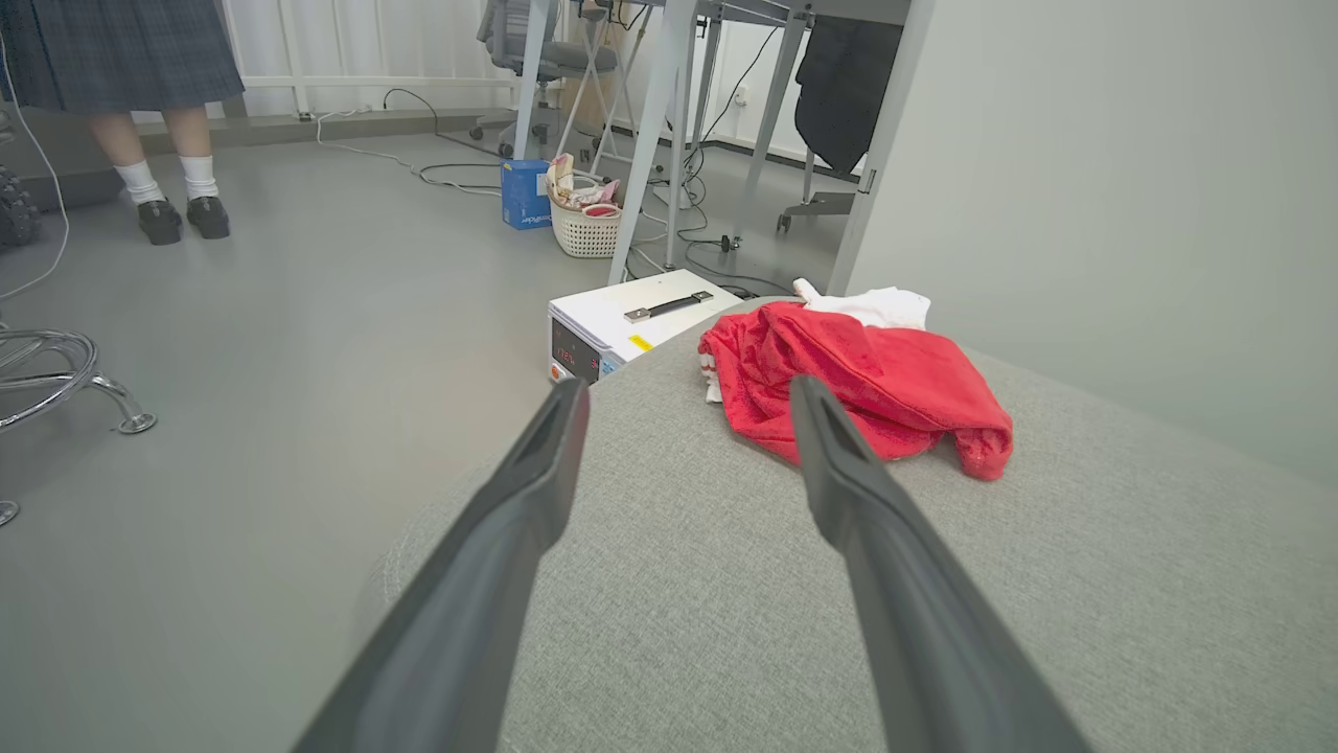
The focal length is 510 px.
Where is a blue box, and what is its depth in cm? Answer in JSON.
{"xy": [527, 210], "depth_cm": 162.3}
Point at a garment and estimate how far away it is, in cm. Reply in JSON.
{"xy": [109, 55], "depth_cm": 98.7}
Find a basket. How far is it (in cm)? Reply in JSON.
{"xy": [587, 233], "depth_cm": 147.2}
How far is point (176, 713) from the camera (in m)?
0.471
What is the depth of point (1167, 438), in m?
0.382
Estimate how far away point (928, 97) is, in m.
0.641
